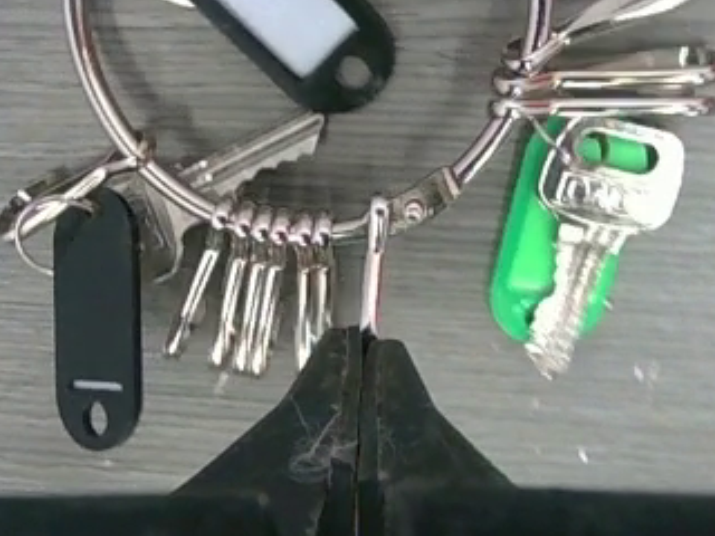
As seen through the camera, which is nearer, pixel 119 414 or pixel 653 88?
pixel 653 88

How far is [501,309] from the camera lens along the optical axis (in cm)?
17.0

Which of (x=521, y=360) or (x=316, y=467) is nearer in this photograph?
(x=316, y=467)

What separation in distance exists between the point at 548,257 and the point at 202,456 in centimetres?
8.9

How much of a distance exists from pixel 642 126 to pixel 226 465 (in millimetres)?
99

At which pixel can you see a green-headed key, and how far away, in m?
(566, 251), 0.162 m

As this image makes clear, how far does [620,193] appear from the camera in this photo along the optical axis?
0.153m

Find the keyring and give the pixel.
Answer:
(92, 50)

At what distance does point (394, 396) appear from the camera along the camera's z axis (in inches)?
4.38

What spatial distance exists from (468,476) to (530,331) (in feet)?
0.288

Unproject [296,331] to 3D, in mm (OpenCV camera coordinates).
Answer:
(-12, 13, 177)

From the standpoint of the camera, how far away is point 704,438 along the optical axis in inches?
7.09

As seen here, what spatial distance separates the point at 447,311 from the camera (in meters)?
0.175

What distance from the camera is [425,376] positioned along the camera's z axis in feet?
0.594

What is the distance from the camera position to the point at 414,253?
170 mm

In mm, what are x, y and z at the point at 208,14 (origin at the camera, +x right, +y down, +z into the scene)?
(-26, -44, 151)

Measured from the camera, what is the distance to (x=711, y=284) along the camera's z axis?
167mm

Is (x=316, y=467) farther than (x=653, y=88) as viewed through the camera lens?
No

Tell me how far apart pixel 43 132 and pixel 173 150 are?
0.026 meters
